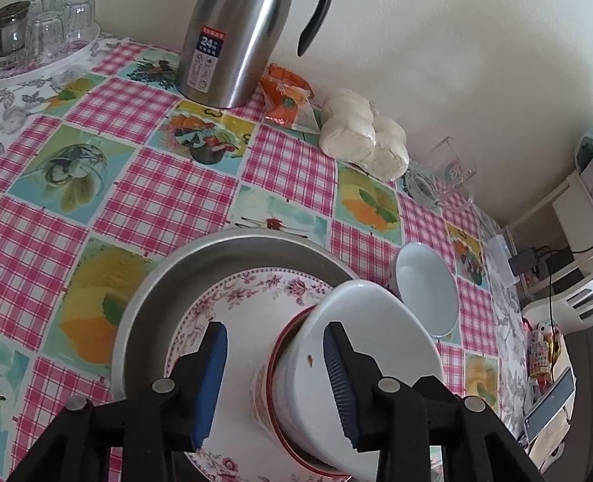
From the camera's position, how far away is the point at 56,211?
21.7 centimetres

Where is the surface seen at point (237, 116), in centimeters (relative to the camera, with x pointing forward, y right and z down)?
(39.8, -8.3, -18.1)

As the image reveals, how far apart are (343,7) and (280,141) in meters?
0.277

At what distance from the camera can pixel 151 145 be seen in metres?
0.305

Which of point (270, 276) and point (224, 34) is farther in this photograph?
point (224, 34)

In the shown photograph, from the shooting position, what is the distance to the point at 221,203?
30.9 cm

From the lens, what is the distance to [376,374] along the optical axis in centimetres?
8.4

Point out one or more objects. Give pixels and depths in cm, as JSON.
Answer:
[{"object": "steel thermos jug", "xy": [243, 19], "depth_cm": 28.5}, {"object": "floral plate", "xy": [235, 304], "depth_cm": 21.9}]

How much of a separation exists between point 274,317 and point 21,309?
224mm

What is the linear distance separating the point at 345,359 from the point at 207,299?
0.127 meters

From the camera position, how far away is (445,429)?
0.062 meters

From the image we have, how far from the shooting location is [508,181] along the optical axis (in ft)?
1.984

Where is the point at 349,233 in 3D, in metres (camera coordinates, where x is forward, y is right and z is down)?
(0.374, 0.068, -0.010)

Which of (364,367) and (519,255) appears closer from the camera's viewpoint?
(364,367)

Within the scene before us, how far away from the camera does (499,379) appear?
385 mm

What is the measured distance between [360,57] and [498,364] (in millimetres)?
594

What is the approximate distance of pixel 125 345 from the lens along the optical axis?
0.146 metres

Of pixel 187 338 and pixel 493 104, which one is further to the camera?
pixel 493 104
